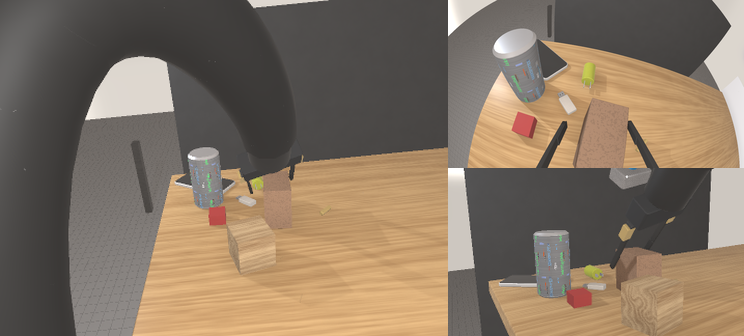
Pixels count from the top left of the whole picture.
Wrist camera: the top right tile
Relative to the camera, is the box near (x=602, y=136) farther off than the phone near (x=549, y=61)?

no

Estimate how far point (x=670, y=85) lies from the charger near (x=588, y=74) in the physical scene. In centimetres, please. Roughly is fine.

27

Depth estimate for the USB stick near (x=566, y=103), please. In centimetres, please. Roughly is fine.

21

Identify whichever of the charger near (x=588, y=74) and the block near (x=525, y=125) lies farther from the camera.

charger

